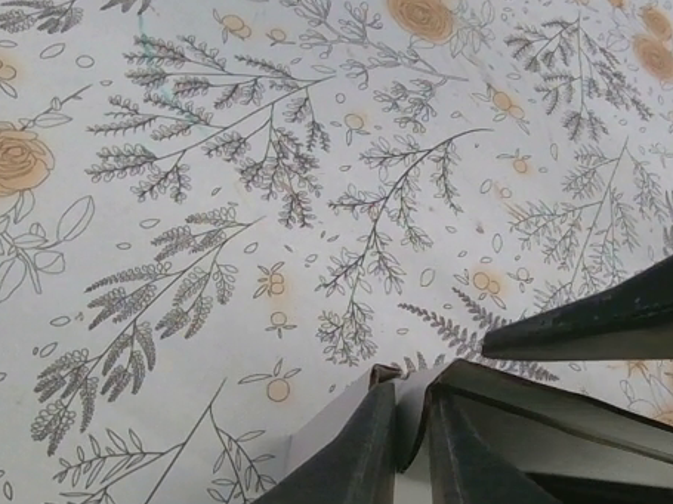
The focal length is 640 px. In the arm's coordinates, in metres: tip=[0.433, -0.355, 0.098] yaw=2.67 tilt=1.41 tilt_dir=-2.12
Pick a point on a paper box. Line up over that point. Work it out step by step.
Paper box: at (579, 435)
Going straight down, the gripper lands at: (415, 399)
Gap right in the picture: about 0.043 m
Gap up in the picture: about -0.004 m
Picture right, in the arm's axes = (cos(yaw), sin(yaw)) = (cos(2.67), sin(2.67)) = (-0.891, 0.454)
Picture up, in the arm's axes = (-sin(yaw), cos(yaw)) = (-0.454, -0.891)
Move = gap right * picture right + gap up * picture up = 0.043 * (-0.891, 0.454) + (-0.004) * (-0.454, -0.891) = (-0.036, 0.023) m
New position = tip + move = (0.433, -0.355) + (-0.036, 0.023) = (0.397, -0.332) m
Distance to move = sqrt((-0.036)^2 + 0.023^2) = 0.043 m
Lined up before moving (within 0.02 m)? 0.043 >= 0.02, so no
